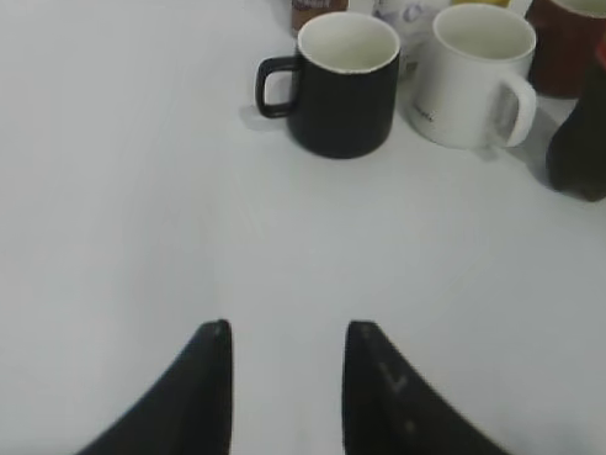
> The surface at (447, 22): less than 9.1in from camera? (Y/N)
N
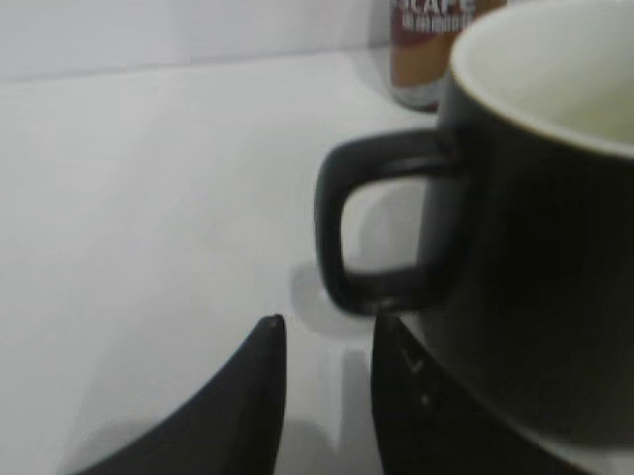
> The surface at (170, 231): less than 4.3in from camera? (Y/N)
N
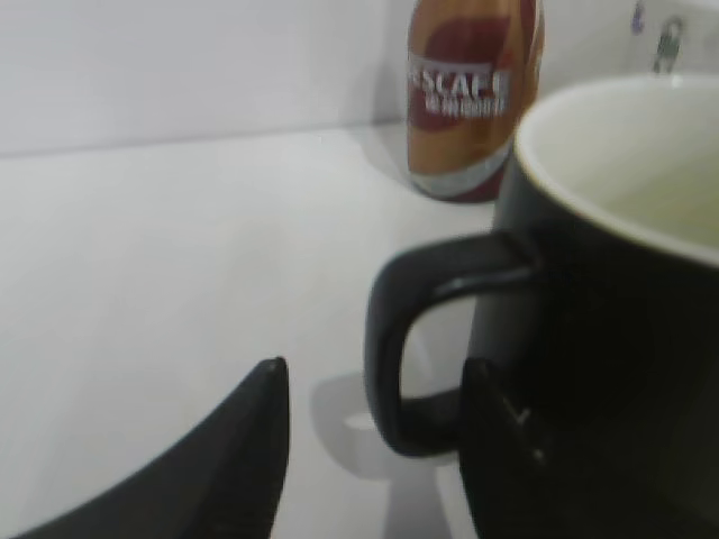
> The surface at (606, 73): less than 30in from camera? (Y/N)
Y
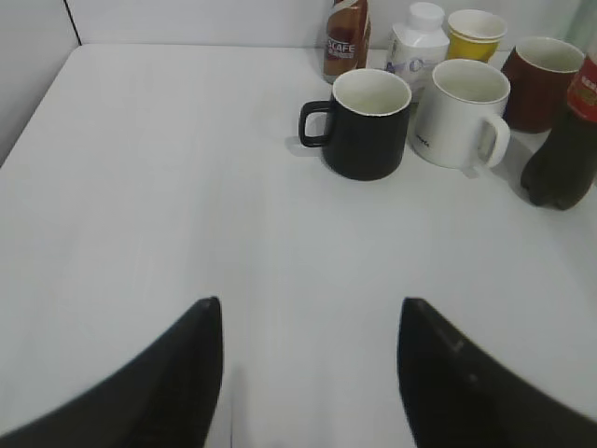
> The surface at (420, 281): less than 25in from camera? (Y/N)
Y
